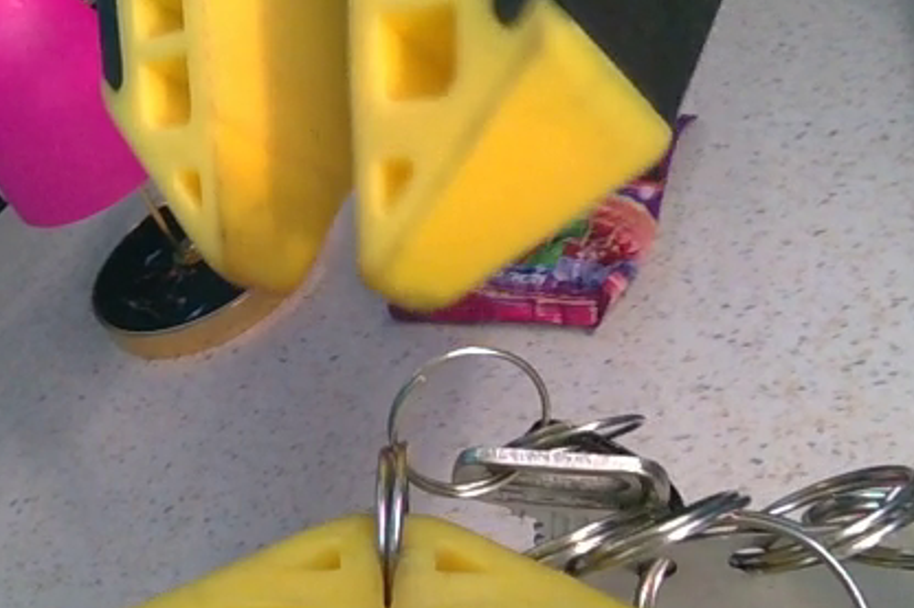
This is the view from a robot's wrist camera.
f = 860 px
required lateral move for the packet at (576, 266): Right
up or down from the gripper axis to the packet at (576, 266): Down
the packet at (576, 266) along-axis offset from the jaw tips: 0.293 meters
